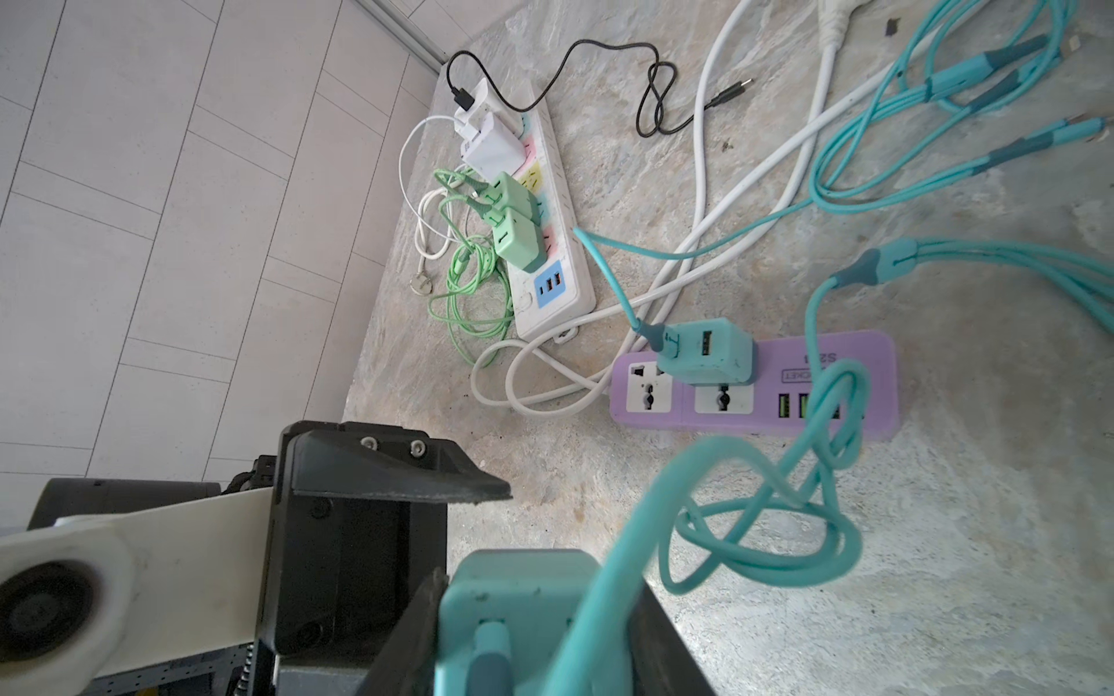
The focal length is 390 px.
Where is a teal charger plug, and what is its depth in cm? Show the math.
Pixel: (705, 354)
Edges: (658, 353), (755, 350)
Span in pixels = sqrt((755 - 658)**2 + (353 - 350)**2) = 97 px
Real span ~ 5.5 cm
Depth = focal length * real span / span in pixels = 390 * 5.5 / 97 = 22.1 cm
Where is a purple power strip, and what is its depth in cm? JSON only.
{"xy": [763, 407], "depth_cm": 22.3}
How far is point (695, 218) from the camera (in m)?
0.305
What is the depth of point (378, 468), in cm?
13.1
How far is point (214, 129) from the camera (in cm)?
59.6
